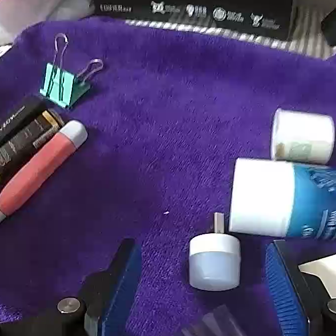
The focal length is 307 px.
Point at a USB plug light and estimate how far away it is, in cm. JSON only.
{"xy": [214, 261], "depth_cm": 12.6}
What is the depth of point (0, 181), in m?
0.175
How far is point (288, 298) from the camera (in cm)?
8.6
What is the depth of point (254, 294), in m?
0.136
